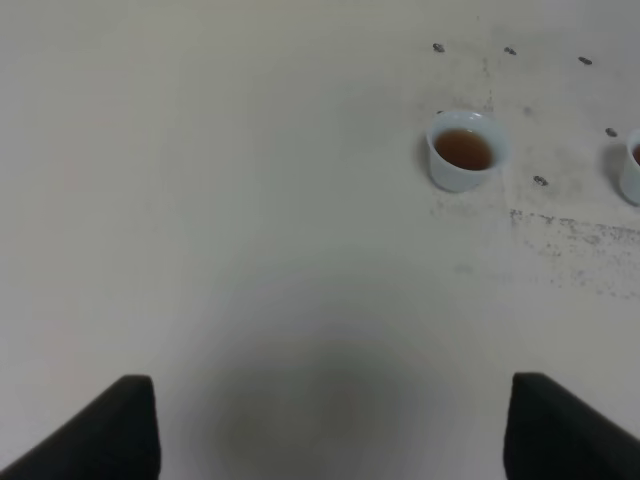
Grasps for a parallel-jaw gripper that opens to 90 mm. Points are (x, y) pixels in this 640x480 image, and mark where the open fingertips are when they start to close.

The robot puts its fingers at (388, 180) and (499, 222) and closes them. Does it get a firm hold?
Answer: No

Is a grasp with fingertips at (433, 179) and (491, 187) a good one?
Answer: No

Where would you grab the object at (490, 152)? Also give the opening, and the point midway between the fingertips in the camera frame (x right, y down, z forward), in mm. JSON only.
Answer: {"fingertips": [[407, 145], [511, 185]], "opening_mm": 84, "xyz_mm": [106, -54, 463]}

